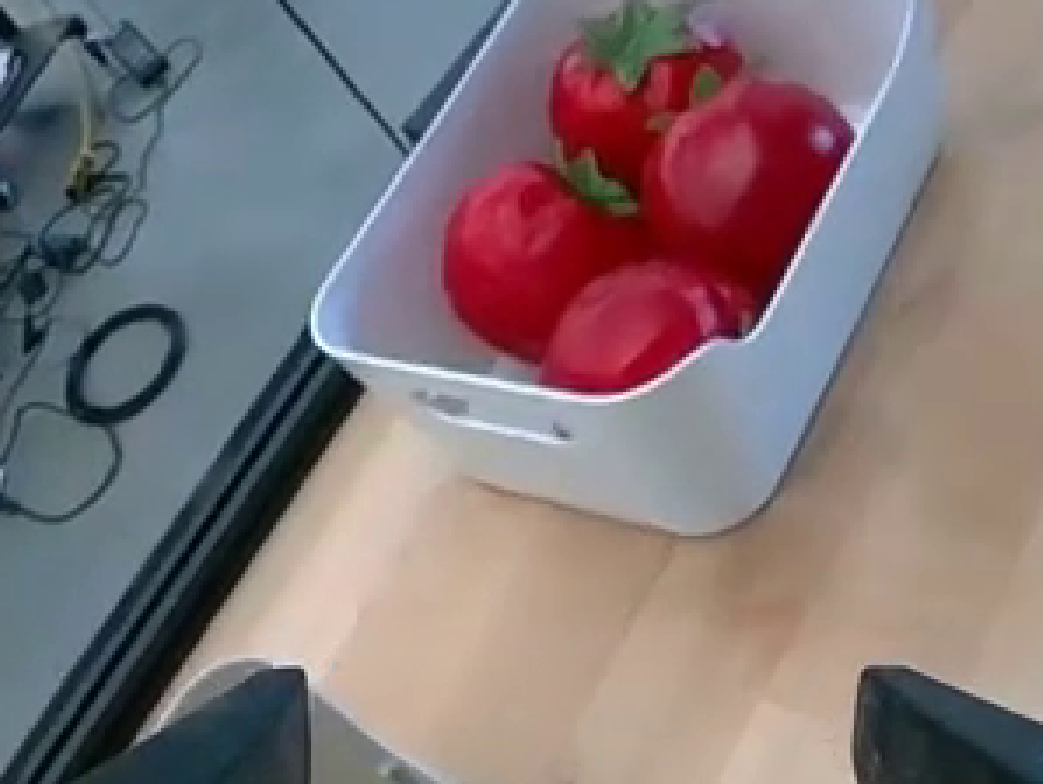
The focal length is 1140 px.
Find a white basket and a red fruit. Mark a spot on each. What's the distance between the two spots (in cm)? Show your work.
White basket: pixel (659, 456), depth: about 30.6 cm
Red fruit: pixel (743, 162), depth: about 33.2 cm
Difference in the image plane: about 9.3 cm
Depth difference = 33.2 - 30.6 = 2.6 cm
Total distance = sqrt(difference in the image plane^2 + depth difference^2) = sqrt(9.3^2 + 2.6^2) = 9.7 cm
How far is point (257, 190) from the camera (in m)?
2.395
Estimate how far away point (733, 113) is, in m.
0.335
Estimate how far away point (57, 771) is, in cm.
40.0
